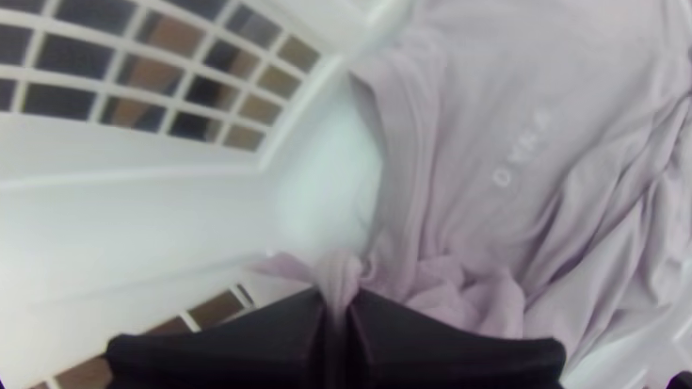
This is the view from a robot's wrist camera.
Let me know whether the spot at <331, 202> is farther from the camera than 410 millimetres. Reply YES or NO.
NO
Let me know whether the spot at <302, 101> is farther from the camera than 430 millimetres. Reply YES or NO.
NO
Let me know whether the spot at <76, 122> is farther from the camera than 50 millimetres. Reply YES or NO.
YES
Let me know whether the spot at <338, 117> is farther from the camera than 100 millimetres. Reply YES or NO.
YES
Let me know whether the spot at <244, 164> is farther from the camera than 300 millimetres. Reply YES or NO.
NO
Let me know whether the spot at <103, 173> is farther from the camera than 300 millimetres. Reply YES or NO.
NO
